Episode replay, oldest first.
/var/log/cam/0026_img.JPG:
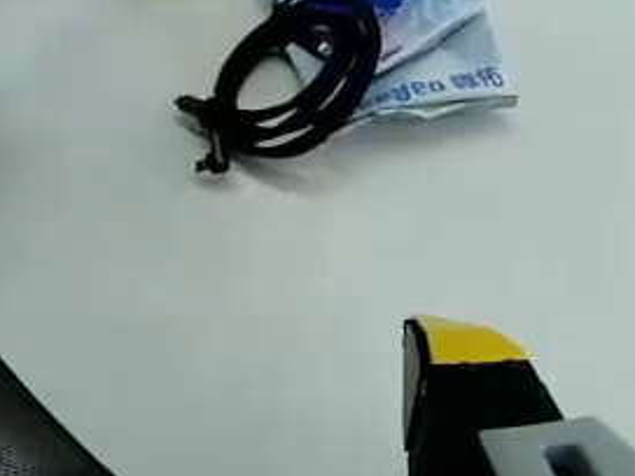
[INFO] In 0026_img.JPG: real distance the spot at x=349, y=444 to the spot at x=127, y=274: 5 in
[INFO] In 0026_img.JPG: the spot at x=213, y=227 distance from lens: 9 in
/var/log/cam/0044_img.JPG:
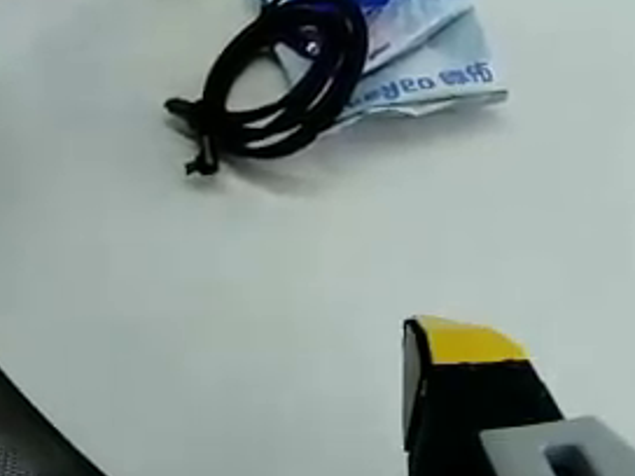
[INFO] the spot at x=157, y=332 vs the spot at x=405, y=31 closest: The spot at x=157, y=332
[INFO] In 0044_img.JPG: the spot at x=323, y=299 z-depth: 8 in
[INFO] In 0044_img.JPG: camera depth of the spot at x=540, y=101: 9 in
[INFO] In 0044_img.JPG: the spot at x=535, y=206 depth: 8 in
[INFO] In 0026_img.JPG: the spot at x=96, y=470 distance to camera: 7 in
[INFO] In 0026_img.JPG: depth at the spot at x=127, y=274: 9 in
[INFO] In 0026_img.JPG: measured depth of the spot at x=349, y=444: 7 in
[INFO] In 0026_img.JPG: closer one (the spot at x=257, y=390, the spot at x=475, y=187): The spot at x=257, y=390
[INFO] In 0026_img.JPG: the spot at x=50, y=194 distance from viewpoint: 10 in
